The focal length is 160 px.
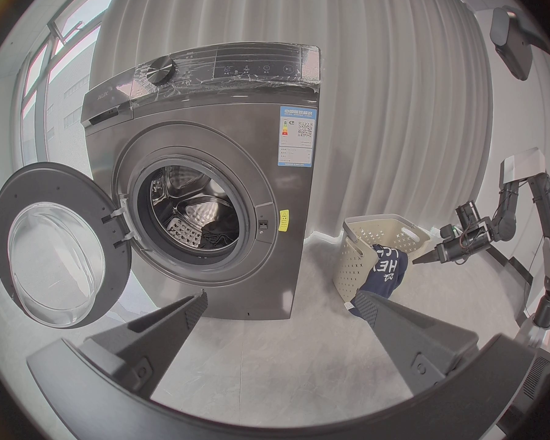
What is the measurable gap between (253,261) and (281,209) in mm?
174

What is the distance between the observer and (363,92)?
615 millimetres

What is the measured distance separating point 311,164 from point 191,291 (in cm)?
53.8

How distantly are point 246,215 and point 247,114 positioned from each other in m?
0.20

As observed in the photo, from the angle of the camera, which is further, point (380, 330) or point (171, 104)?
point (171, 104)

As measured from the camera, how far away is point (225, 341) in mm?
505

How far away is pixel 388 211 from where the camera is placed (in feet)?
3.28

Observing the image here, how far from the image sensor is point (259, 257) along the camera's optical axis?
41.3 centimetres

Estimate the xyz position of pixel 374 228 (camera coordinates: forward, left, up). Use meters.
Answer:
(0.708, -0.494, -0.044)

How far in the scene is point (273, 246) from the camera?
39.0 cm

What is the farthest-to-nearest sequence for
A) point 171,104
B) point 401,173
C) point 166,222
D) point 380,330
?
1. point 401,173
2. point 166,222
3. point 171,104
4. point 380,330

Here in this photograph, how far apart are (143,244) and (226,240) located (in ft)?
0.88

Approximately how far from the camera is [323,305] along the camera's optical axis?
0.66m

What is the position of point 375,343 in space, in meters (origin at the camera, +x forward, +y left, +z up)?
(0.470, -0.396, -0.501)

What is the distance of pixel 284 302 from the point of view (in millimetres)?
512

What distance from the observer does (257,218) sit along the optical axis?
0.36 m

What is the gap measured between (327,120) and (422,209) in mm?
1094

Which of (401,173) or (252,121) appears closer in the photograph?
(252,121)

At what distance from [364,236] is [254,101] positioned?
73.6cm

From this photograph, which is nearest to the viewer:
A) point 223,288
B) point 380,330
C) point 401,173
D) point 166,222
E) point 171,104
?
point 380,330

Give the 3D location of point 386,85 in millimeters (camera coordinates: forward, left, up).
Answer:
(592, -624, 754)

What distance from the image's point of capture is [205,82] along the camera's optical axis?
203 mm
